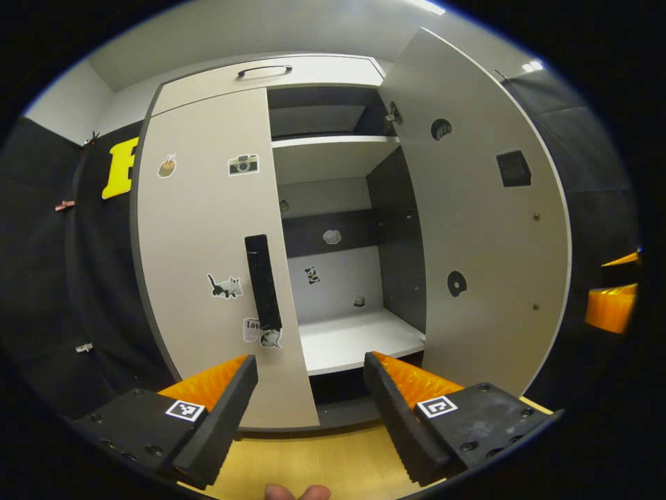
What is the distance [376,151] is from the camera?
43.9 centimetres

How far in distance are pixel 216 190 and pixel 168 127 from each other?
211 millimetres

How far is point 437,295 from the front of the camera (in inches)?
14.72

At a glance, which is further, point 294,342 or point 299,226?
point 299,226

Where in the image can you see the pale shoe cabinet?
[278, 69]

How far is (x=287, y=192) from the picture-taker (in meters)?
0.657

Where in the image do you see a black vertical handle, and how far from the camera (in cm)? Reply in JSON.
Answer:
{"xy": [263, 281], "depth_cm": 28.4}

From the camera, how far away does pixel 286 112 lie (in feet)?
1.465

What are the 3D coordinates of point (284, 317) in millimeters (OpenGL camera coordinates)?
(-74, -120, -326)

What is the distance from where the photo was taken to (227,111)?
30.2 cm

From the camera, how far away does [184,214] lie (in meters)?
0.291

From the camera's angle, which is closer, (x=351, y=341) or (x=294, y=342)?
(x=294, y=342)

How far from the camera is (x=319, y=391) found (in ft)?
1.567

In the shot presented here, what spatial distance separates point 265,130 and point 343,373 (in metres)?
0.698

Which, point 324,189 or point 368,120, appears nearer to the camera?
point 368,120

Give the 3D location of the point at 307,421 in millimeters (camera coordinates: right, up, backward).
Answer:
(-38, -420, -343)

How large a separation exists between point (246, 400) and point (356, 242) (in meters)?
0.630

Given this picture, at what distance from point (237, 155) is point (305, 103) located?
10.41 inches

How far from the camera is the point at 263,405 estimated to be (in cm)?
32.4
